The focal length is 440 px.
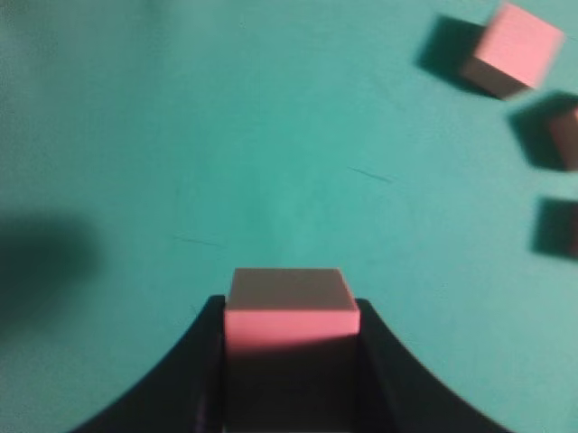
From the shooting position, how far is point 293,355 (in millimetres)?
97

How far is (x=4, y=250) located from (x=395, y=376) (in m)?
0.25

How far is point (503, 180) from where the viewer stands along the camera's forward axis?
244mm

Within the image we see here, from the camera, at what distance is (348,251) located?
0.24 m

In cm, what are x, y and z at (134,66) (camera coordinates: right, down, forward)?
(-8.7, -7.5, 24.8)

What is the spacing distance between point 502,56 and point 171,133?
0.571 ft

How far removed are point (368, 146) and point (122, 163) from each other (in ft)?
0.45

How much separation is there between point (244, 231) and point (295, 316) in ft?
0.50

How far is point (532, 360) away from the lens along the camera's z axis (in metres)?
0.25

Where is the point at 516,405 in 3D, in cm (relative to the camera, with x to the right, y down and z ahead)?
(12.5, 11.4, 24.7)

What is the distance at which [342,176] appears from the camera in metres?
0.24

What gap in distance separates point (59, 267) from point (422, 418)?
0.767 feet

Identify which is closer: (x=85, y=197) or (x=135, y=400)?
(x=135, y=400)

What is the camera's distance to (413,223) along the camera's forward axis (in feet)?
0.80

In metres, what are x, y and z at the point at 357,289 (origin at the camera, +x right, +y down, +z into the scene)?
(0.036, 0.049, 0.244)

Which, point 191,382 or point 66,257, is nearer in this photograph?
point 191,382

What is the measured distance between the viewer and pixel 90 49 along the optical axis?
250 mm

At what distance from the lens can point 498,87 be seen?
23.1 cm

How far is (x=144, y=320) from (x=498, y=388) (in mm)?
199

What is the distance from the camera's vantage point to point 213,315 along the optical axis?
10.5 cm

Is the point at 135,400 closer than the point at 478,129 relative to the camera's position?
Yes
